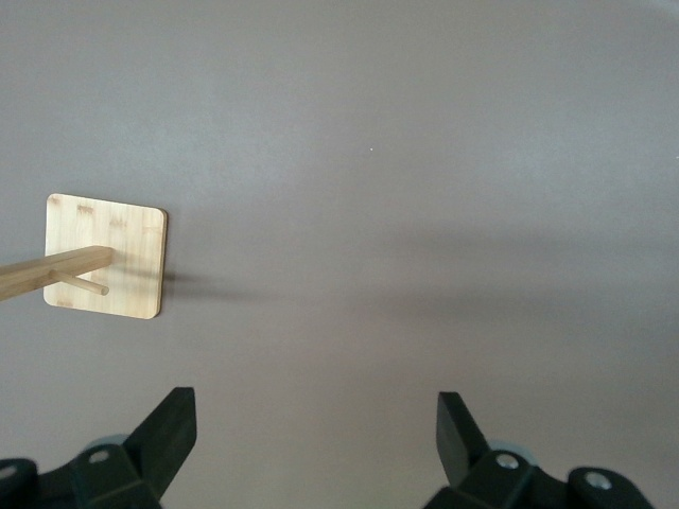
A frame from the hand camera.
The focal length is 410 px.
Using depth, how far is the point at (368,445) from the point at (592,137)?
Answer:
about 56.0 cm
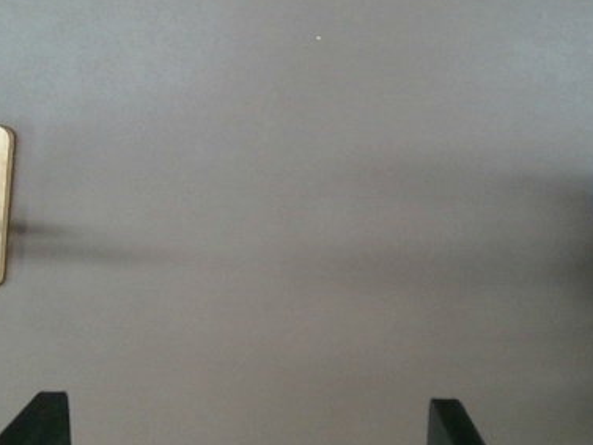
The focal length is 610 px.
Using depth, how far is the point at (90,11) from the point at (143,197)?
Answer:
about 17.8 cm
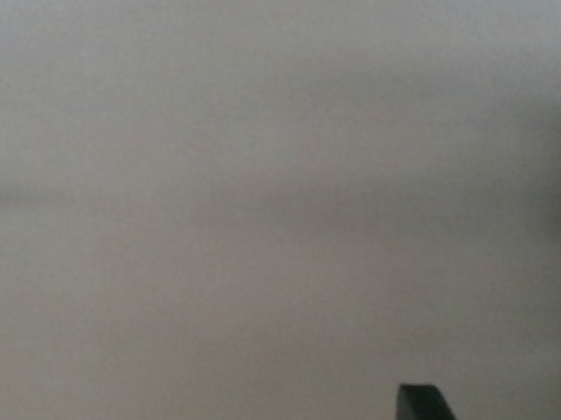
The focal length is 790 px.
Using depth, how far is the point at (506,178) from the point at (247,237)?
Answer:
about 20.3 cm
